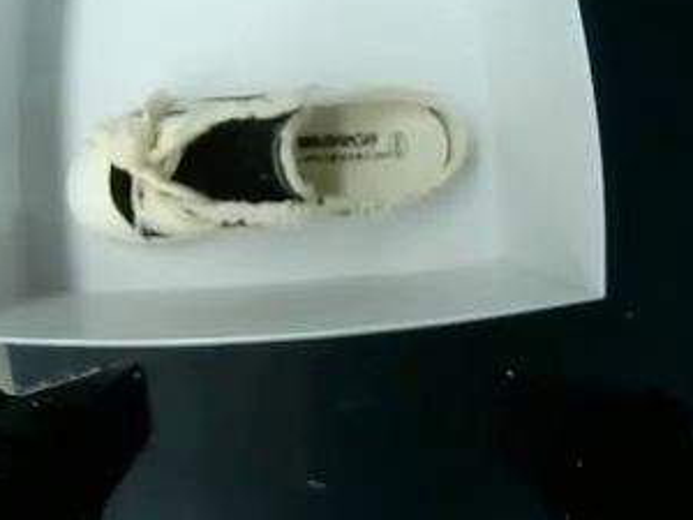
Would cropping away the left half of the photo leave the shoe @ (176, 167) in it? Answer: No
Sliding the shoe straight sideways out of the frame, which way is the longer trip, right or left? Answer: Right
